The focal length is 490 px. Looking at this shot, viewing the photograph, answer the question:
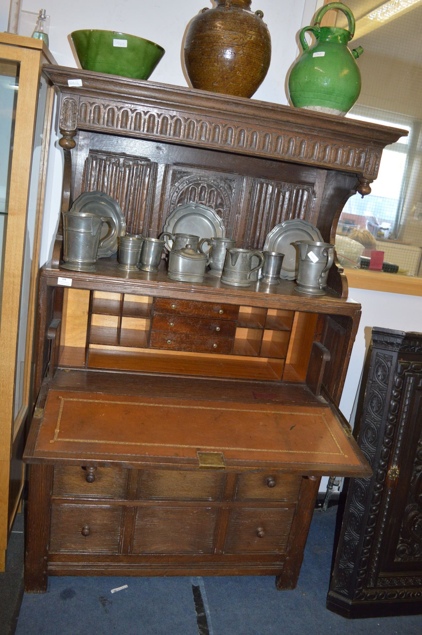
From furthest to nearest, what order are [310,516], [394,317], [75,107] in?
1. [394,317]
2. [310,516]
3. [75,107]

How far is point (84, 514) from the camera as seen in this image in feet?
5.74

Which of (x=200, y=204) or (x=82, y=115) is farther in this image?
(x=200, y=204)

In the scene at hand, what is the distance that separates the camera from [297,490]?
6.10ft

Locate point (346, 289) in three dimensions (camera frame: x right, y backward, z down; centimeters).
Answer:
(52, -186, -10)

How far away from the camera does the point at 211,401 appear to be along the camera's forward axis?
1835 mm

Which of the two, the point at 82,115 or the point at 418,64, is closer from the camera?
the point at 82,115

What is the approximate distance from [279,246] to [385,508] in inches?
43.3

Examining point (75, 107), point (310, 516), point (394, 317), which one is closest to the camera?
point (75, 107)

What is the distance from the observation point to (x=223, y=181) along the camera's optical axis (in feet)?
6.57

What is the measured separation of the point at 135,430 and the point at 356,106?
67.5 inches

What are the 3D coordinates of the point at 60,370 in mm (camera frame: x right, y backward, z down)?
(-579, -1889, 205)

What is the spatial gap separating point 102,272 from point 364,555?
143 centimetres

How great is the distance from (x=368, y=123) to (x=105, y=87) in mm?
893

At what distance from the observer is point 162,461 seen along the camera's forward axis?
147cm

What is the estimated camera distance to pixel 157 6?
77.0 inches

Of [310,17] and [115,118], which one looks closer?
[115,118]

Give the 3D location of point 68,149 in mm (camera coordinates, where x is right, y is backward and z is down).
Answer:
(-494, -1692, -579)

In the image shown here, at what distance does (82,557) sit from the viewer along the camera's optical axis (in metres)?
1.79

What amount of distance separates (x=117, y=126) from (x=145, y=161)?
32 centimetres

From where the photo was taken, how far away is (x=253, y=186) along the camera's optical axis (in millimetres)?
2023

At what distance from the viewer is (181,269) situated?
174cm

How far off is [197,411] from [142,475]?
0.97 ft
